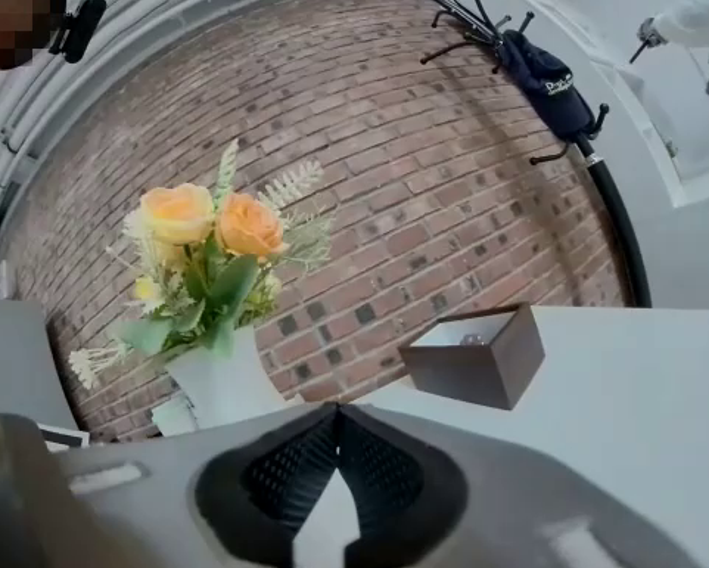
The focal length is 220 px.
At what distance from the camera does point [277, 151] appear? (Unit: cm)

about 56.8 cm

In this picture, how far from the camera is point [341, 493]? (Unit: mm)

about 228 mm

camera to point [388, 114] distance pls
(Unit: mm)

about 598 mm

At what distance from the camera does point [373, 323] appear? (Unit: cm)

about 54.7 cm

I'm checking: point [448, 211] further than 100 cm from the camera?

no

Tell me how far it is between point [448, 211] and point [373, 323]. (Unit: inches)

about 14.4 in

